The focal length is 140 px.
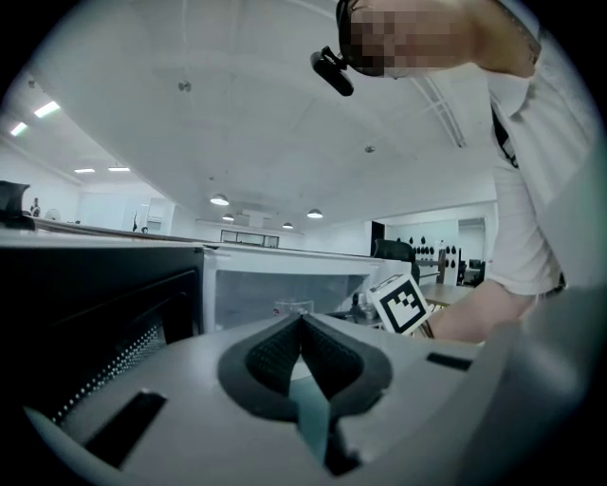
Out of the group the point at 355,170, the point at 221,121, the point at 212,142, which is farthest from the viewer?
the point at 355,170

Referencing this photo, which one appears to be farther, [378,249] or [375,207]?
[375,207]

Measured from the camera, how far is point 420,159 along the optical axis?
269.5cm

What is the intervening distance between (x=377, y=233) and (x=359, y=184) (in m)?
2.022

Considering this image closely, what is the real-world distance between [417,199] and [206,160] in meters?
5.982

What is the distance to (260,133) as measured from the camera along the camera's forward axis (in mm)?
2833

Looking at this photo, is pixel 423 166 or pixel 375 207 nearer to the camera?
pixel 423 166

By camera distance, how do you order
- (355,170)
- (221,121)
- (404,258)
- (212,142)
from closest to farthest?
(404,258) → (221,121) → (212,142) → (355,170)

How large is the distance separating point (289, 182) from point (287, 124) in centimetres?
230.1

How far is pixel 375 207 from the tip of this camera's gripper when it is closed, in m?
4.705

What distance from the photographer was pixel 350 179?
440.4 centimetres

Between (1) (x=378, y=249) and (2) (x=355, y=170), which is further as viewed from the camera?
(2) (x=355, y=170)

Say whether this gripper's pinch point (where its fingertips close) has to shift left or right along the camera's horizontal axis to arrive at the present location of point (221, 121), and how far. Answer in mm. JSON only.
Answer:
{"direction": "left", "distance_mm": 1807}

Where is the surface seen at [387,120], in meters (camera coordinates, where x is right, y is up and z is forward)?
(1.657, 2.408, 2.072)

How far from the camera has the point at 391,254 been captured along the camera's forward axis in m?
0.867

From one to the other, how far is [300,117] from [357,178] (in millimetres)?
2685

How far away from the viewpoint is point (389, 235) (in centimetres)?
543.9

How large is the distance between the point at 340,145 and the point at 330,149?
0.292 meters

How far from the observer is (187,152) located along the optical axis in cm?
298.2

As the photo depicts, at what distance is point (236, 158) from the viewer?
3603 mm

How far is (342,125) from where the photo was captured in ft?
8.172

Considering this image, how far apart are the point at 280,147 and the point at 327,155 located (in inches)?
50.14

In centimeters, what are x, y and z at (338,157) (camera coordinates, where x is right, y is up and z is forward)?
(94.1, 230.6, 350.3)

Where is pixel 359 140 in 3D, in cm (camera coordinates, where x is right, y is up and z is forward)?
(132.2, 236.7, 282.1)

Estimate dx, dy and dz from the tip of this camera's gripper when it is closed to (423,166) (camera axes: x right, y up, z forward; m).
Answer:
(2.947, 1.911, 2.563)

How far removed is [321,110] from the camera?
2.190 metres
